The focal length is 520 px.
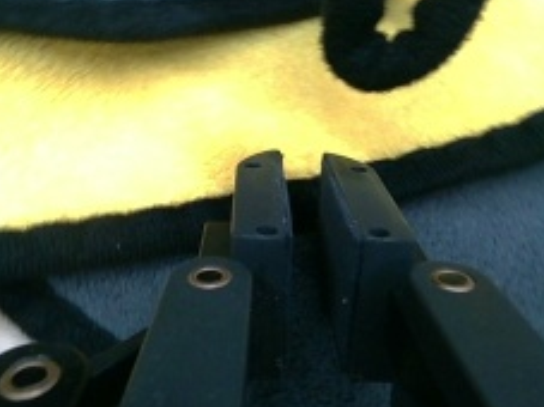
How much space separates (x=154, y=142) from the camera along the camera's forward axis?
4.69 inches

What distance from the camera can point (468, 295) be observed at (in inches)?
2.67

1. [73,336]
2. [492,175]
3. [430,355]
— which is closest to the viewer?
[430,355]

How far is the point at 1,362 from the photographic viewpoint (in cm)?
6.0

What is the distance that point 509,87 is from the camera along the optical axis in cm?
12.9

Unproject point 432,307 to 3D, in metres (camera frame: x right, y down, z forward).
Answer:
(0.020, 0.013, 0.066)

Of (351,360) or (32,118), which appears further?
(32,118)

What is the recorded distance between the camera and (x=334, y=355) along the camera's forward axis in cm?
9.6

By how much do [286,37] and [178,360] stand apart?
0.108m

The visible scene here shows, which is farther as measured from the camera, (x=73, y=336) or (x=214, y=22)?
(x=214, y=22)

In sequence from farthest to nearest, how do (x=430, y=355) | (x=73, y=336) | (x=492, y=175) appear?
(x=492, y=175)
(x=73, y=336)
(x=430, y=355)

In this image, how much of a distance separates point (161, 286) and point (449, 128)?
7.4 centimetres

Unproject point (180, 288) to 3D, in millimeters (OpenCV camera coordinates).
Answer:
(-12, 11, 68)

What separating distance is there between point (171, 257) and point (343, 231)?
0.036 meters

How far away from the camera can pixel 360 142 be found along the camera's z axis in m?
0.119

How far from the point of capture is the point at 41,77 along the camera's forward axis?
0.404 feet

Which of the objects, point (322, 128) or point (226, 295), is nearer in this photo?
point (226, 295)

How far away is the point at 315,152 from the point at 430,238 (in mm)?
31

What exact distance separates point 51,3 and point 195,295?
9.3cm

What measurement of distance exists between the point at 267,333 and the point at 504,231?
0.059 metres

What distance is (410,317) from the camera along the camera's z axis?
0.070 metres

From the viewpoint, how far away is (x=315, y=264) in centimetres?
10.2

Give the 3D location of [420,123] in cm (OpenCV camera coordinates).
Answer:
(3.5, -1.9, 12.2)
